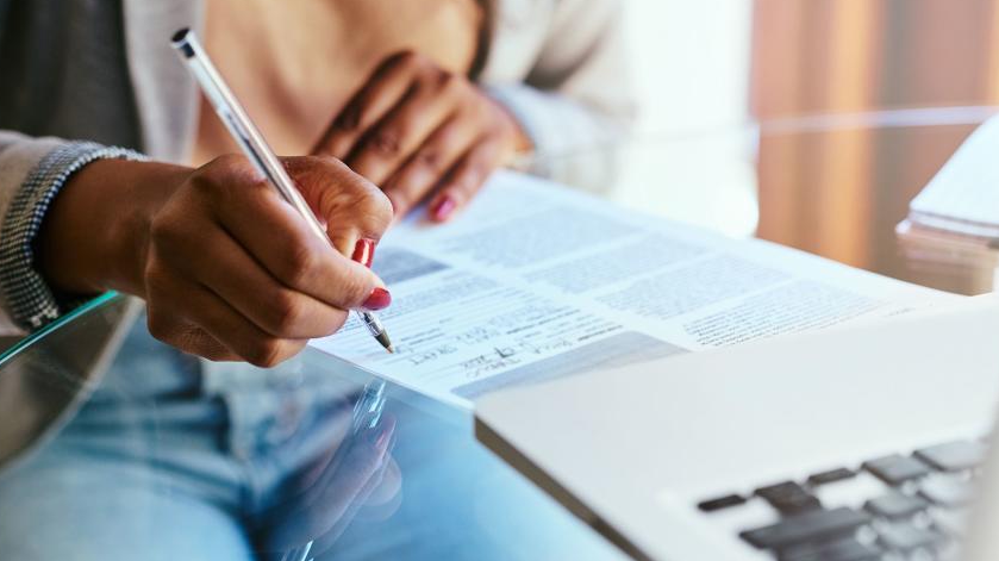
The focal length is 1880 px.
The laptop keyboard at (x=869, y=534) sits 59.7 cm from the camera.
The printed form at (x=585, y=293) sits 90.6 cm from the camera.
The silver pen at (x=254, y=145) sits 81.5 cm from the camera.
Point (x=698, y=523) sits 61.4 cm from the camera.
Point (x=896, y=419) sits 66.9 cm from the camera.
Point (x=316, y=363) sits 89.0 cm from the camera.
